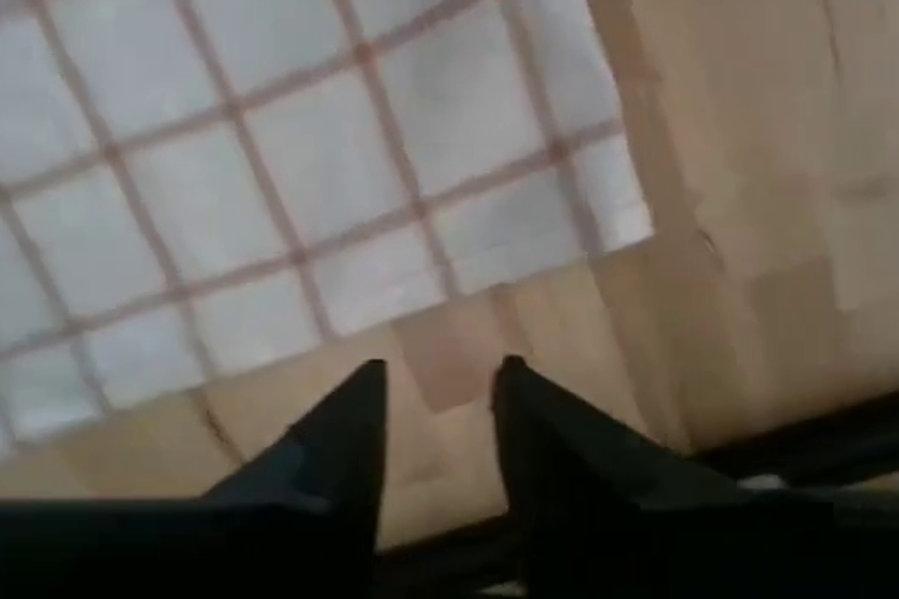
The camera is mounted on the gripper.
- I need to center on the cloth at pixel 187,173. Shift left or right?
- Left.
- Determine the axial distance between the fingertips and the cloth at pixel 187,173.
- About 5.5 inches.
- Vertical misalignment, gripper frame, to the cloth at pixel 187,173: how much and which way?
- 0.8 inches up.
